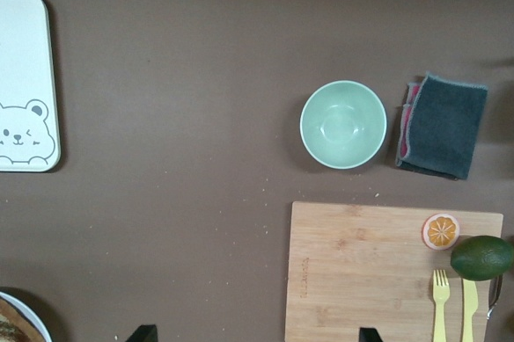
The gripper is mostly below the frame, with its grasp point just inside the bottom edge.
The fingertips would draw level with the cutting board at (363, 265) after a forward move of 367 mm.
The fingertips would draw level with the orange slice at (441, 229) after a forward move of 357 mm.
In the photo, the orange slice at (441, 229) is found to the right of the gripper.
From the hand's current position, the cutting board at (363, 265) is to the right.
